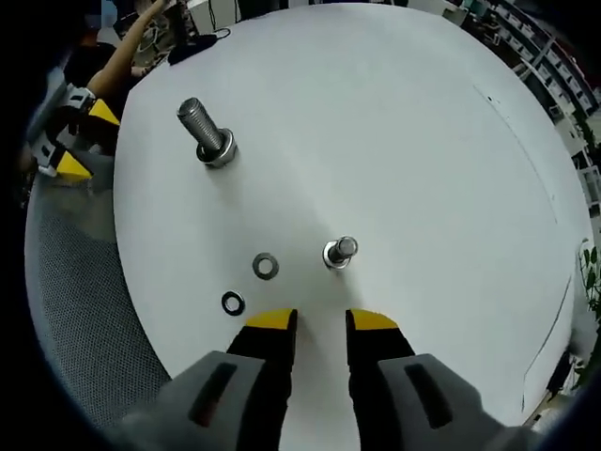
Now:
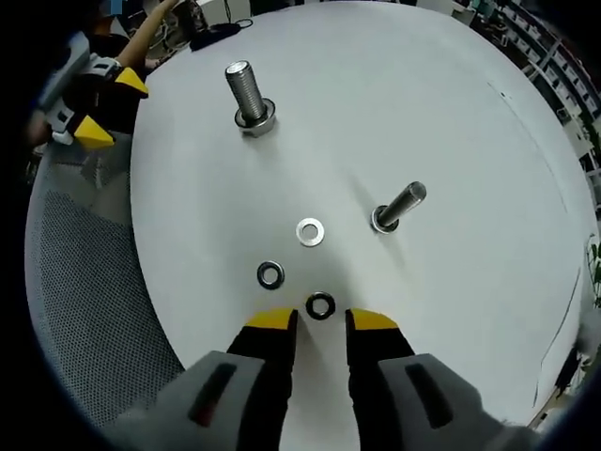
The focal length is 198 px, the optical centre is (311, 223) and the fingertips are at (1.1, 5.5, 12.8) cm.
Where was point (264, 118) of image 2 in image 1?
[223, 150]
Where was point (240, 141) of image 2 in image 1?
[204, 172]
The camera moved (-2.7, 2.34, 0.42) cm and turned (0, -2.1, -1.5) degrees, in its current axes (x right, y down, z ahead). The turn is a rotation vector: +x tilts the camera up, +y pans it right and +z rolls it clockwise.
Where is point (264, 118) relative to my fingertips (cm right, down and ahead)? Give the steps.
Same point in image 1: (223, 150)
Lens distortion: too large to triangulate
Depth ≈ 14.3 cm
Right of the camera ≈ -3.9 cm
Down from the camera ≈ -8.6 cm
From the fingertips = (right, down, depth) − fingertips = (-3.9, -8.6, 14.3) − (1.1, 5.5, 12.8) = (-5.0, -14.1, 1.5) cm
Between the fingers? no
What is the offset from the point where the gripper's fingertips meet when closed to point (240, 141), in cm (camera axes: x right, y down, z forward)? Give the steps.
Same point in image 1: (204, 172)
Lens distortion: large, but it has little effect on this depth
Corrected for the turn = (204, 172) rotated by (0, 2.1, 1.5) degrees = (215, 170)
Disparity in y = 170 − 141 = 29 px
Pixels from centre = 170 − 223 = -53 px
Depth = (focal length × move down − pixels from centre × move ahead) ÷ disparity = (198 × 2.34 − (-53) × 0.42) ÷ 29 = (463.32 − (-22.26)) ÷ 29 = 485.58 ÷ 29 = 16.7 cm
Right of the camera ≈ -6.7 cm
Down from the camera ≈ -7.7 cm
From the fingertips = (right, down, depth) − fingertips = (-6.7, -7.7, 16.7) − (1.1, 5.5, 12.8) = (-7.8, -13.2, 3.9) cm
Between the fingers? no
